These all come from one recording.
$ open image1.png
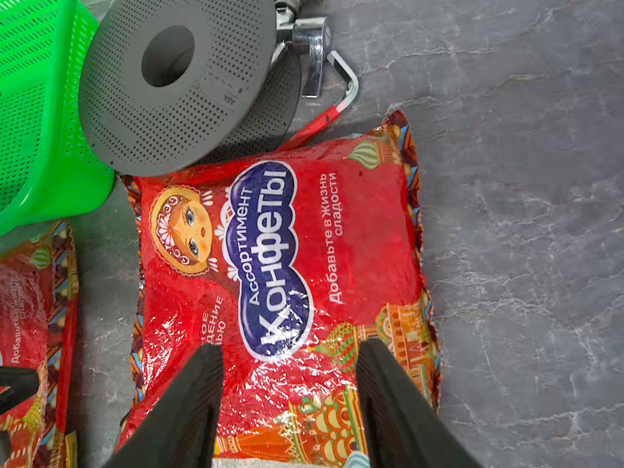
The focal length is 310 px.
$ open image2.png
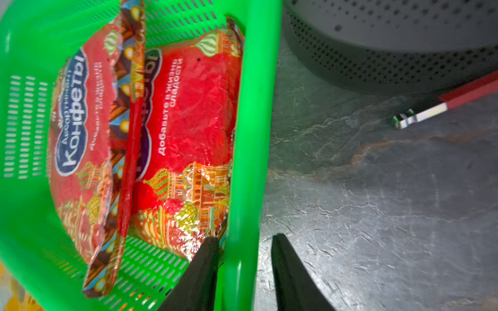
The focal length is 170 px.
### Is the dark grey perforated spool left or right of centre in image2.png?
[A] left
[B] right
B

